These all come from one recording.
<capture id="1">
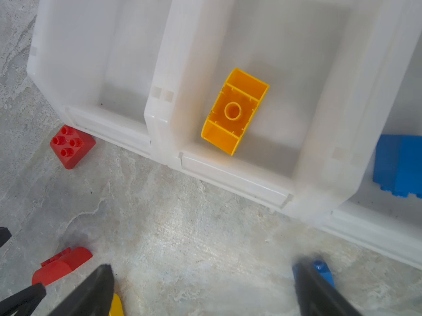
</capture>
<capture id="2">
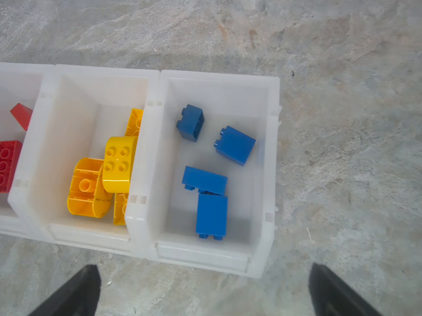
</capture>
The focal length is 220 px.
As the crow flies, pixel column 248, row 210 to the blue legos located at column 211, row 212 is 5.4 cm.
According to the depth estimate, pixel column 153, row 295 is 26.0 cm from the camera.
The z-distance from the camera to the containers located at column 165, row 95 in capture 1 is 15.1 cm.
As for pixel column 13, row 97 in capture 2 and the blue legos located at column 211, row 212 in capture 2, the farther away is pixel column 13, row 97 in capture 2.
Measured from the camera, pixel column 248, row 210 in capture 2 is 26.9 cm away.
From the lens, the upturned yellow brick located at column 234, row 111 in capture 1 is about 17.9 cm away.
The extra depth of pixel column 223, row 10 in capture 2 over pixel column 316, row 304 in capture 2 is 23.6 cm.
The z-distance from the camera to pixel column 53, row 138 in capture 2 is 24.5 cm.
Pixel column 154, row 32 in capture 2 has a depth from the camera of 33.0 cm.
